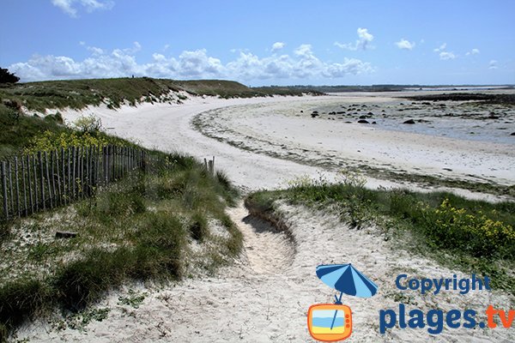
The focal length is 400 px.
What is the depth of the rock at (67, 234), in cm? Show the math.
Endpoints: (55, 234), (77, 234)
Real span ≈ 40.7 cm
Span in pixels = 77 - 55 = 22 px
Distance = focal length · real span / span in pixels = 400 · 40.7 / 22 = 740.0 cm
